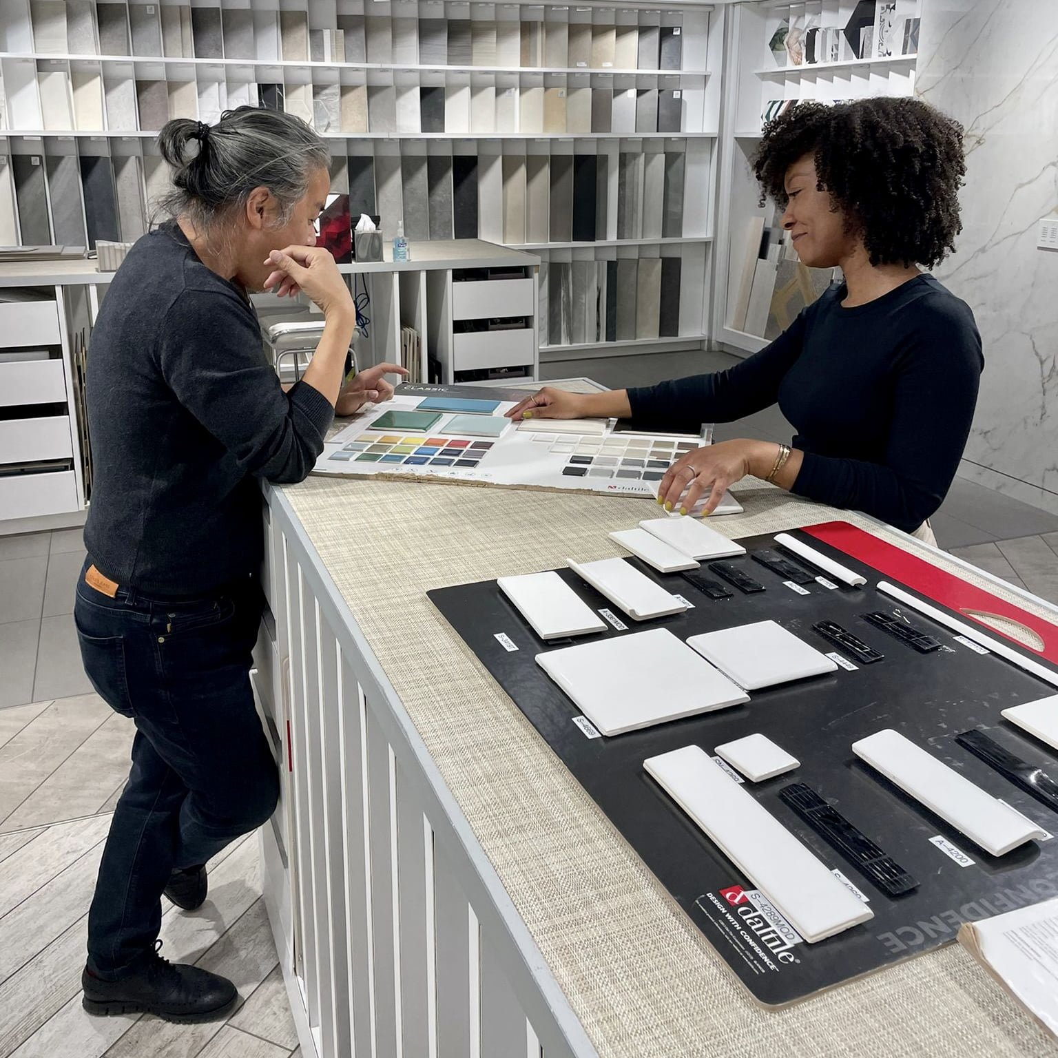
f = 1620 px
Give the depth of the woman with curly black hair at (850, 339) relative to the camera. No need to be exact. 2.7 m
What's the depth of the spot at pixel (742, 834) in this frame? No need to be exact. 1.7 m
distance camera the woman with gray ponytail at (195, 519)
No need to be exact. 2.5 m
Give an estimate of the distance between the color swatch board at (508, 456) and the black leather boot at (161, 992). No need to be exact. 1.1 m
Camera-to-black leather boot at (161, 992) range? No need to be exact. 2.8 m
Range to the color swatch board at (508, 456)? No need to be exact. 2.7 m
Need depth of the spot at pixel (352, 573) from the camera. No need to be exact. 2.2 m
how much deeper in the frame is the spot at pixel (204, 218) than the spot at pixel (783, 704)
No need to be exact. 0.5 m
